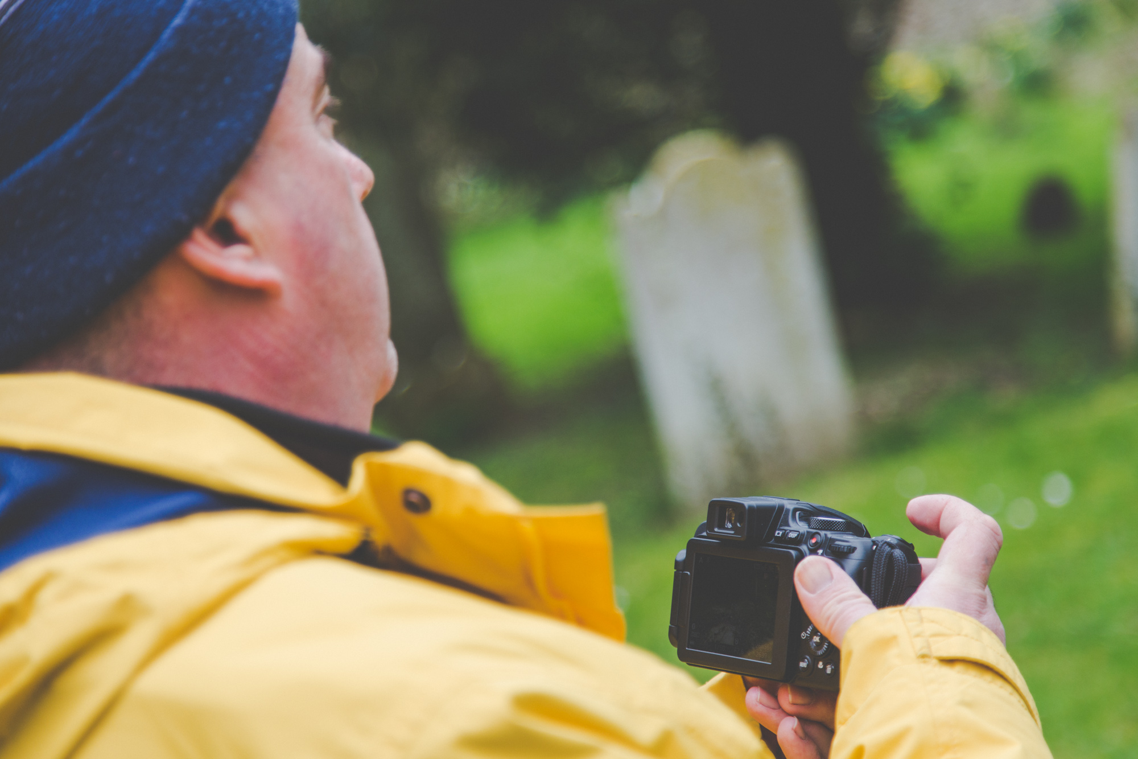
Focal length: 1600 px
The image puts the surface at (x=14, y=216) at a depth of 589 mm.
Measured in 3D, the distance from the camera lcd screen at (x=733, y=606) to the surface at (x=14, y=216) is 346 mm.
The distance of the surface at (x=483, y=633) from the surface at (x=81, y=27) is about 268 mm.
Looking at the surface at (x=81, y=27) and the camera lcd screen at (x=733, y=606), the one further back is the camera lcd screen at (x=733, y=606).
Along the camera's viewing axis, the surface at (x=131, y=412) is 561 mm out.
